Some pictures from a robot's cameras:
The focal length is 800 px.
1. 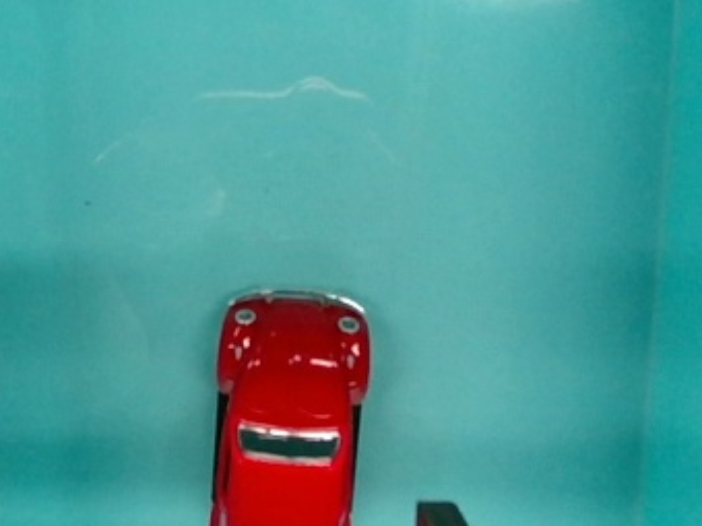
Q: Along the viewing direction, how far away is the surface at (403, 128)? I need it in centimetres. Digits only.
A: 26.5
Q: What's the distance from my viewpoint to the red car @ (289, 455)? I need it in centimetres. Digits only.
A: 22.7
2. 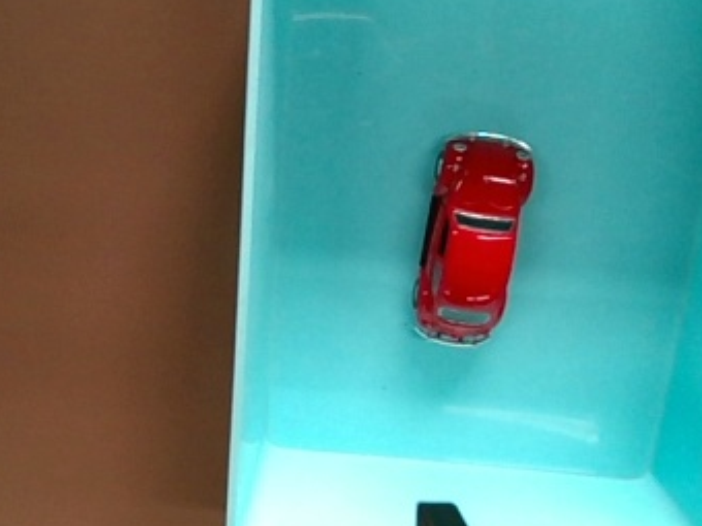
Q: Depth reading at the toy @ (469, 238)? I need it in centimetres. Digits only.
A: 36.6
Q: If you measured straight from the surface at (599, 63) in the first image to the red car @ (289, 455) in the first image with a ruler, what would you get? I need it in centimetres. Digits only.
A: 15.7
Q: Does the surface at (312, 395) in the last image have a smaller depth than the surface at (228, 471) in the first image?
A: Nope
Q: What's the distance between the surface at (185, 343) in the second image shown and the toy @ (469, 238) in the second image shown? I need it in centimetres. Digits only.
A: 16.2
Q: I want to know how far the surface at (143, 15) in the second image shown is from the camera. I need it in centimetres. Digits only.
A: 38.1
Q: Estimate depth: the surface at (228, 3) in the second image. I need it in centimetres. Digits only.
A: 37.8
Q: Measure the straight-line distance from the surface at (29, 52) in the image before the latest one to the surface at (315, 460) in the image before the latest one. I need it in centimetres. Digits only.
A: 15.9
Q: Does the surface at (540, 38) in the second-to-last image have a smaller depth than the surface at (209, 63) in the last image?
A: Yep
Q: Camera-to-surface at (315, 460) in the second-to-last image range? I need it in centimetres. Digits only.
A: 22.8
